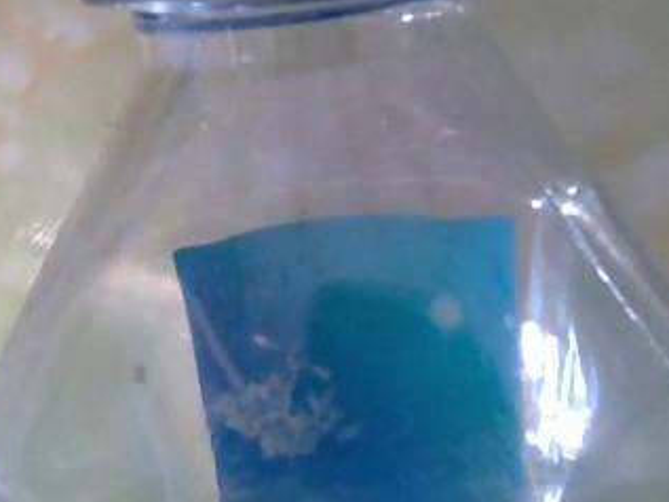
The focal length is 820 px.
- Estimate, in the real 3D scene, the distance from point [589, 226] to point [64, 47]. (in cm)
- Estimated: 7.8cm.
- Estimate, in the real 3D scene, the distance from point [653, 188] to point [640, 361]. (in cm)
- Estimated: 2.6cm.
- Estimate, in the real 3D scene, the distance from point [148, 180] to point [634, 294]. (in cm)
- Estimated: 7.0cm.
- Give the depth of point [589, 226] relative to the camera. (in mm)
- Somewhere near 115mm.
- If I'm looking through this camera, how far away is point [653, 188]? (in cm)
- The depth is 11.2cm.
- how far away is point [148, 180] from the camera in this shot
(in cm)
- About 11.3cm from the camera.
